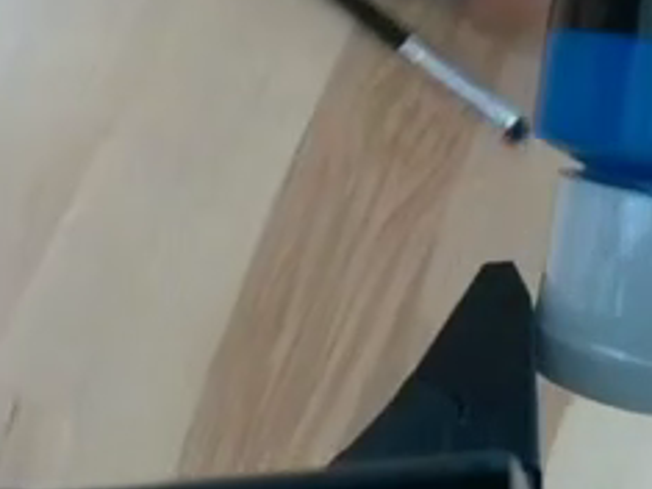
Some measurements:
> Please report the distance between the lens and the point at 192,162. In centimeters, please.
24.2 centimeters
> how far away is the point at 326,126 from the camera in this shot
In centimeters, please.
25.1 centimeters
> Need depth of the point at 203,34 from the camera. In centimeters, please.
24.2 centimeters
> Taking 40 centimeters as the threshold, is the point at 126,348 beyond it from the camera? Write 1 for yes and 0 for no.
0
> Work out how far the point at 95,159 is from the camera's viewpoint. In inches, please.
9.3 inches
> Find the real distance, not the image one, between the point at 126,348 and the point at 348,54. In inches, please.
3.7 inches
